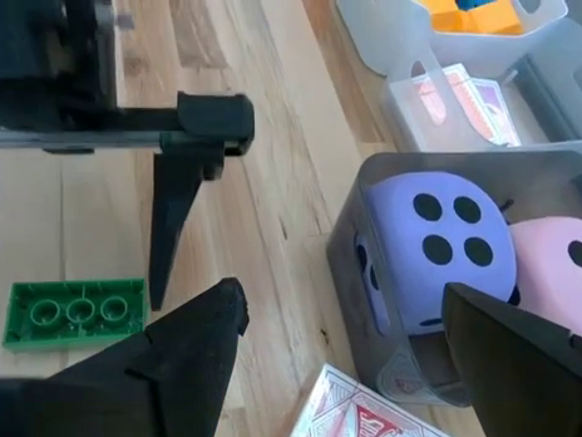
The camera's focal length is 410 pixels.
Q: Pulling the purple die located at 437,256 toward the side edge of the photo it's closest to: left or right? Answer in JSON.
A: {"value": "right"}
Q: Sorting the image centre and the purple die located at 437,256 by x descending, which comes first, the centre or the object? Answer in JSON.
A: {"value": "the object"}
